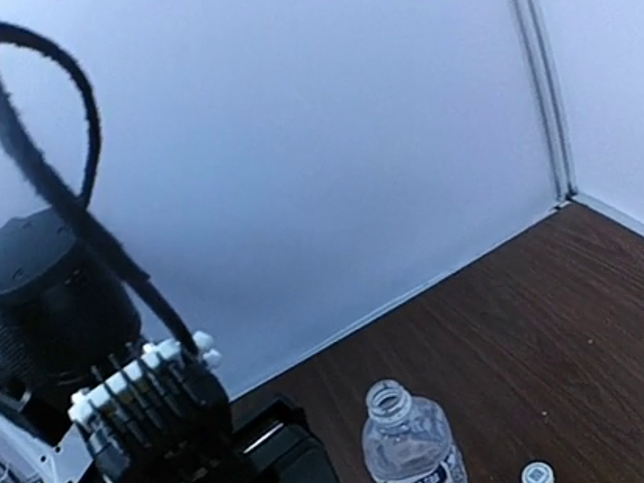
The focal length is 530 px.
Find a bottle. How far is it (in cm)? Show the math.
Pixel: (414, 461)
Opposite edges: (373, 477), (455, 445)
Size in the image = sqrt((455 - 373)**2 + (477 - 445)**2) = 88 px
Actual size ~ 6.5 cm
Distance from the camera = focal length * actual size / size in the image = 530 * 6.5 / 88 = 39.1 cm
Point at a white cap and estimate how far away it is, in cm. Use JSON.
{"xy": [536, 477], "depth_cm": 45.0}
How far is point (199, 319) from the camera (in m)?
0.69
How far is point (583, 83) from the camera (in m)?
0.63
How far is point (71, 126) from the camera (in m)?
0.53
